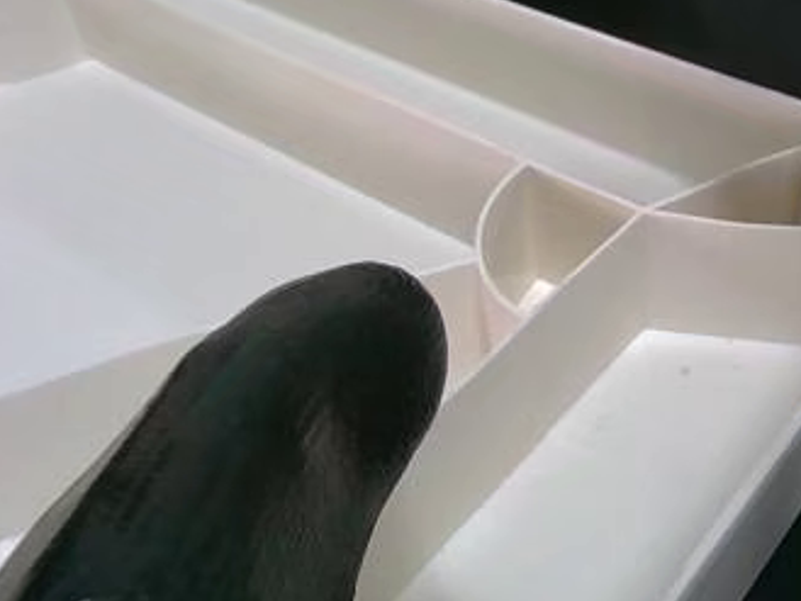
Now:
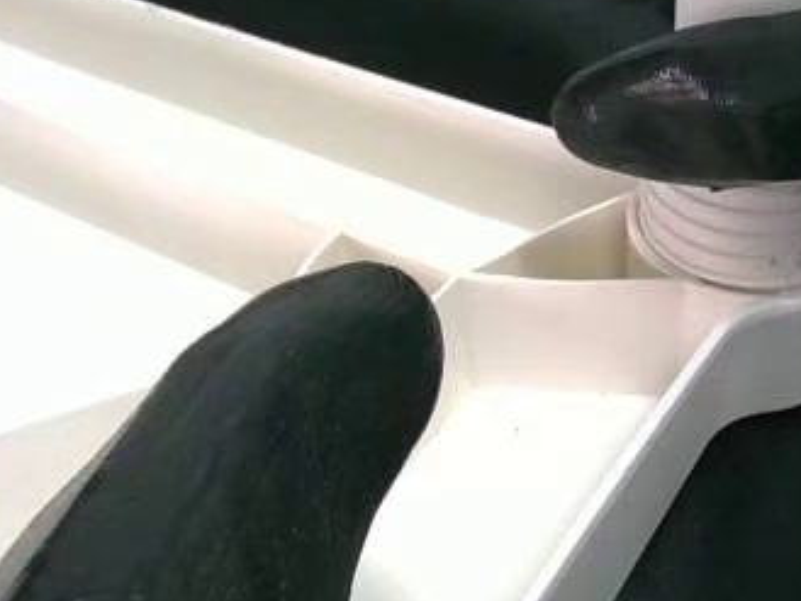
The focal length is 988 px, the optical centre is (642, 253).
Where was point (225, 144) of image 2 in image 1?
[395, 81]
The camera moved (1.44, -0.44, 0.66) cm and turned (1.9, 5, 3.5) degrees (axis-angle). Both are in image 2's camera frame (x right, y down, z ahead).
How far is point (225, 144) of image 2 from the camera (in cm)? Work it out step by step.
Same point in image 1: (395, 81)
Lens distortion: small
With the camera's turn undone = (395, 81) rotated by (-1.9, -5, -3.5) degrees = (293, 129)
Parallax in x = 293 − 225 = 68 px
Pixels from centre = 293 − 642 = -349 px
Depth = (focal length × move right − pixels from centre × move ahead) / parallax = (988 × 1.44 − (-349) × 0.66) / 68 = (1422.72 − (-230.34)) / 68 = 1653.06 / 68 = 24.3 cm
